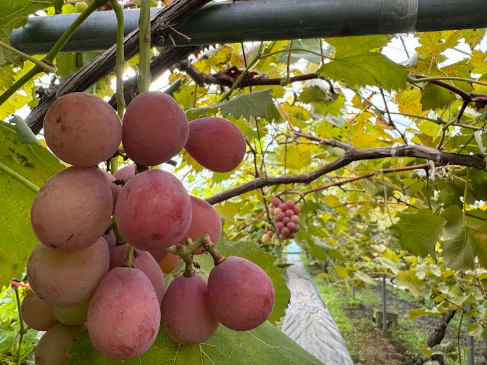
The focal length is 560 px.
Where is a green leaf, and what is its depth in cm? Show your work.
Location: (241, 107)
Edge pixels: (186, 113), (274, 104)
Size in pixels = √((274 − 186)² + (113 − 104)²) = 88 px
True size ≈ 10.0 cm
Distance from the camera = focal length × true size / size in pixels = 560 × 10.0 / 88 = 63.6 cm
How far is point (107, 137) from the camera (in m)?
0.415
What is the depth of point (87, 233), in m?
0.409
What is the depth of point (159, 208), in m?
0.406
